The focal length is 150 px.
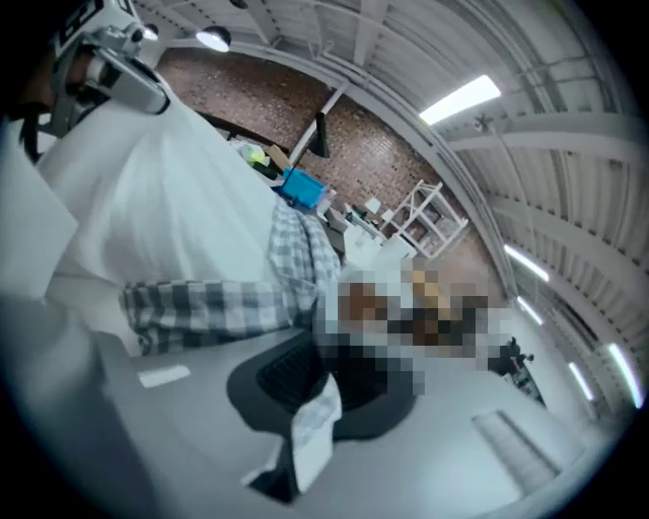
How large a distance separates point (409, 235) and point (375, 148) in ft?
5.420

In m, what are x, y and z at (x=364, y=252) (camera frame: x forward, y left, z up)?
(0.974, -0.248, -0.002)

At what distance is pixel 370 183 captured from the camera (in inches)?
103.83

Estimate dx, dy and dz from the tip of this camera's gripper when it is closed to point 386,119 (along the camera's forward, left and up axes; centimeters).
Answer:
(195.3, -106.1, 237.9)

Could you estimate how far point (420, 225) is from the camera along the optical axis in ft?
9.354

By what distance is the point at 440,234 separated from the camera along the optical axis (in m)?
2.365

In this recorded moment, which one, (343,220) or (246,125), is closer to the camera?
(343,220)

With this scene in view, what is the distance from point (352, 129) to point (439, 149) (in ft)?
5.231

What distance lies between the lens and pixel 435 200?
2.310 metres

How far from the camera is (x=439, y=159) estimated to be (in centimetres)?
225.2

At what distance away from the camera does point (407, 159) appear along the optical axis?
237.6cm

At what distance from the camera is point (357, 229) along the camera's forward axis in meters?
1.092

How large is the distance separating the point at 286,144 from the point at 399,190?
2.263 metres

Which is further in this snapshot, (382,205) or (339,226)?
(382,205)

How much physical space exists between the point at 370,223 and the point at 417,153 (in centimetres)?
165.6

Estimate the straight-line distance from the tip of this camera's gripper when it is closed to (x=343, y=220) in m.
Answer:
0.989

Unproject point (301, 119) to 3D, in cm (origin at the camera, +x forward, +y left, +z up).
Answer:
(219.7, 43.7, 237.5)

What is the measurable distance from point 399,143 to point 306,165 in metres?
1.735

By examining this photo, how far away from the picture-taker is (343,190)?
272.4 centimetres

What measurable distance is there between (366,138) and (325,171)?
37.89 inches

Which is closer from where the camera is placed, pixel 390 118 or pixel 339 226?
pixel 339 226

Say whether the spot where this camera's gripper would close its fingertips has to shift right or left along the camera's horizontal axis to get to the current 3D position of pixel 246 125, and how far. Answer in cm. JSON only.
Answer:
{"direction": "left", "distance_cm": 151.3}

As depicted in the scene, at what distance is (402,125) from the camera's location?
207.5 cm

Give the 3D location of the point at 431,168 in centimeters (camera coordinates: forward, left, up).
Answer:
(238.9, -202.2, 161.2)
